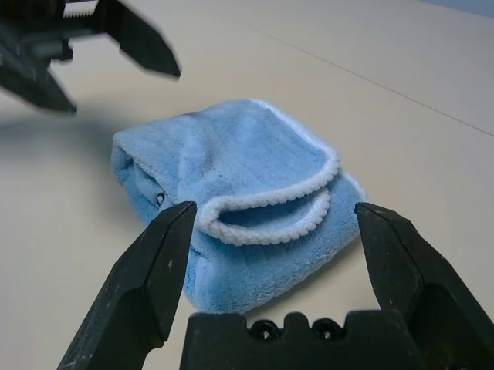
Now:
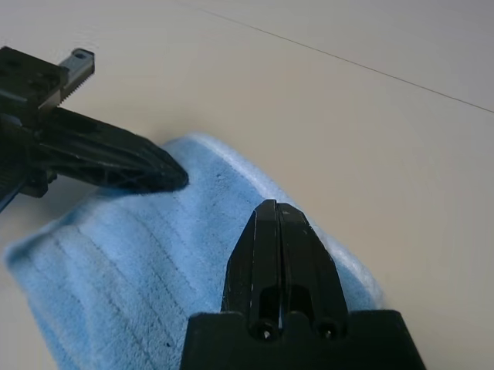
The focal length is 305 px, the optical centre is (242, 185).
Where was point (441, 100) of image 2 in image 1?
[449, 121]
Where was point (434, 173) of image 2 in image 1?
[433, 167]
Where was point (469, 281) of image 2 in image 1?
[445, 237]
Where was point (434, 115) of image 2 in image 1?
[441, 130]
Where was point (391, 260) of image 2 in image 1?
hidden
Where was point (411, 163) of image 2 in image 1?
[415, 158]
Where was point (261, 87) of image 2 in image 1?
[300, 88]
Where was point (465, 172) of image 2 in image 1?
[458, 171]
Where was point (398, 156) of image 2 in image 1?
[405, 151]
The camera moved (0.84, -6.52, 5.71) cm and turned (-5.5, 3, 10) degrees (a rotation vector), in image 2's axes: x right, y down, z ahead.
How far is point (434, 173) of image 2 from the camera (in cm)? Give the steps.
In image 1: (433, 167)
Lens distortion: small
With the camera's turn undone = (433, 167) rotated by (5.5, -3, -10) degrees = (406, 107)
Parallax in y = 107 - 173 = -66 px
Pixels from centre = 107 - 185 = -78 px
Depth = (focal length * move down - pixels from centre * move ahead) / parallax = (305 * (-6.52) - (-78) * 5.71) / (-66) = (-1988.6 - (-445.38)) / (-66) = -1543.22 / (-66) = 23.4 cm
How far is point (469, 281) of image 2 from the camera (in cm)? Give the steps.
In image 1: (445, 237)
Lens distortion: small
With the camera's turn undone = (445, 237) rotated by (5.5, -3, -10) degrees = (425, 173)
Parallax in y = 173 - 281 = -108 px
Pixels from centre = 173 - 185 = -12 px
Depth = (focal length * move down - pixels from centre * move ahead) / parallax = (305 * (-6.52) - (-12) * 5.71) / (-108) = (-1988.6 - (-68.52)) / (-108) = -1920.08 / (-108) = 17.8 cm
